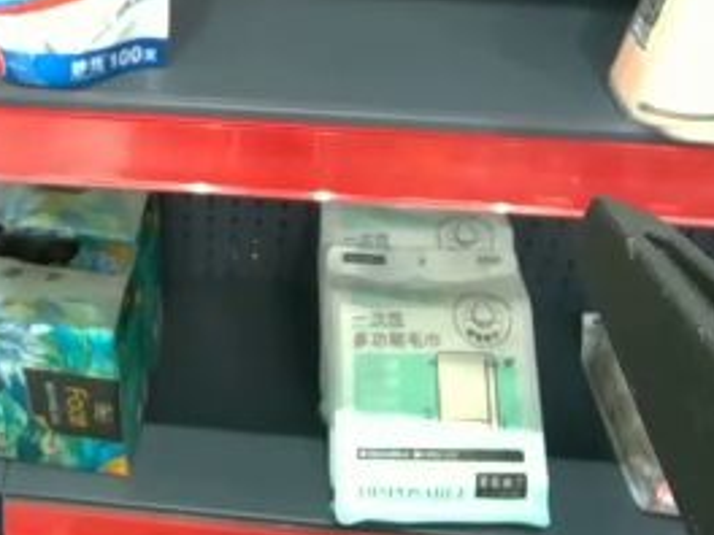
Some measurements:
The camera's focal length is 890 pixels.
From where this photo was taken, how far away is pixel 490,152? 18.6 inches
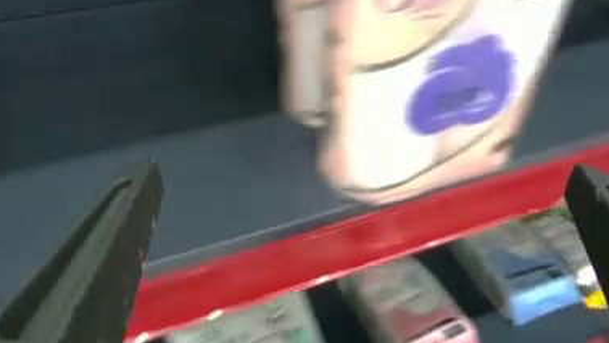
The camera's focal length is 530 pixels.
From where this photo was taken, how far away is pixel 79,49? 20.5 inches
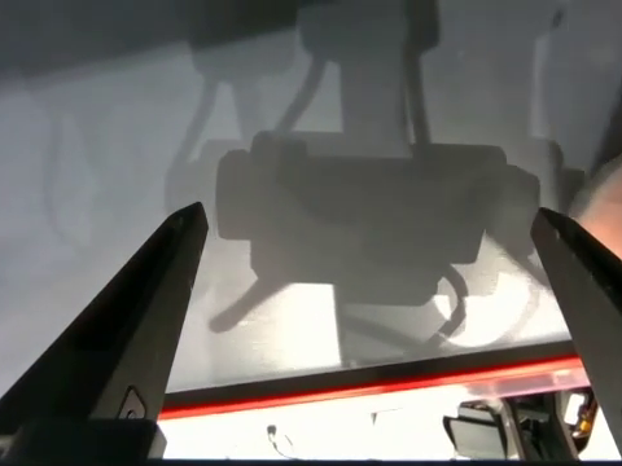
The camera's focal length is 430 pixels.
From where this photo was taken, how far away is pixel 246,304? 6.6 inches
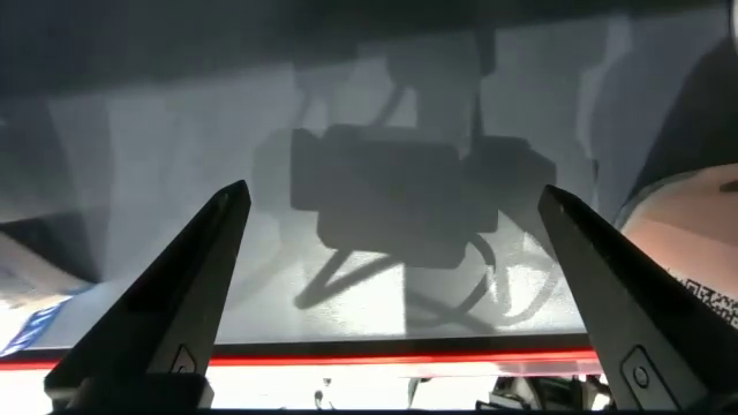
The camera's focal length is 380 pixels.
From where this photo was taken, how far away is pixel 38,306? 6.5 inches
